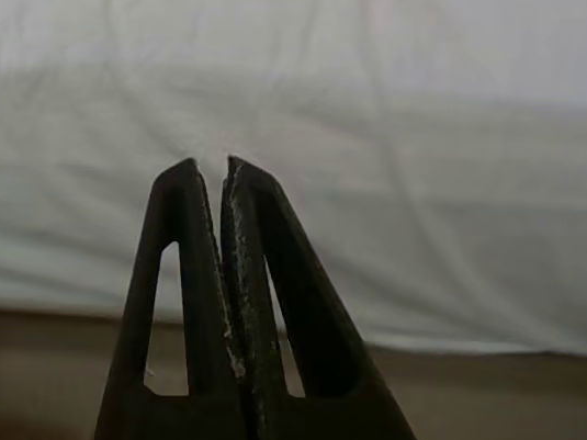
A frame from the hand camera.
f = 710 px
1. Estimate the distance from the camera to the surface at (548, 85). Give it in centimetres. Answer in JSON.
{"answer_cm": 39}
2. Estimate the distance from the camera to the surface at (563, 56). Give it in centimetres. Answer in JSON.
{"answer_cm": 39}
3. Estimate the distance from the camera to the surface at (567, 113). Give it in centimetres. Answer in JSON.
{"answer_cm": 39}
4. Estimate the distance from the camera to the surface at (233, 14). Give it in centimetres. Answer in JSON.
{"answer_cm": 38}
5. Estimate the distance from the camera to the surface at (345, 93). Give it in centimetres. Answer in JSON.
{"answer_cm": 38}
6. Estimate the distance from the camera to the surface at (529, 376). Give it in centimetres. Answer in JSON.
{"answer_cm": 90}
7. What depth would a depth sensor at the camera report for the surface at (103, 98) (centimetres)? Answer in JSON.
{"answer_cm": 38}
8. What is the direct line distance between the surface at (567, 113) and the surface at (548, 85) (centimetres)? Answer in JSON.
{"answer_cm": 2}
